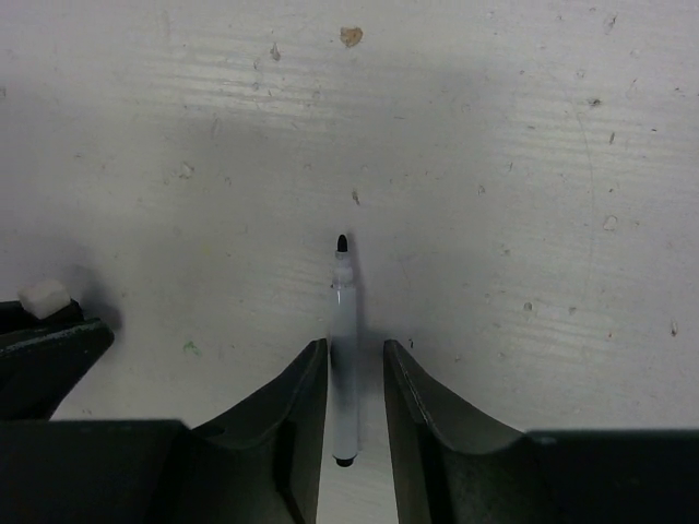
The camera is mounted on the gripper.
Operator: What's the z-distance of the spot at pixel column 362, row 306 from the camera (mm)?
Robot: 149 mm.
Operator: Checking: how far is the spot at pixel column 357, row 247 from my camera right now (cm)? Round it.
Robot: 14 cm.
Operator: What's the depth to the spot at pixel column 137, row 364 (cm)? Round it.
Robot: 18 cm.
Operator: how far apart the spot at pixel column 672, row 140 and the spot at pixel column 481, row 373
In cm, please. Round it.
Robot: 9 cm.
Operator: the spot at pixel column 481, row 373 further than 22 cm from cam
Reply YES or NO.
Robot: NO.
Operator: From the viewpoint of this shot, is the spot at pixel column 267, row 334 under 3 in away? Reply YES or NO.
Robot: NO.
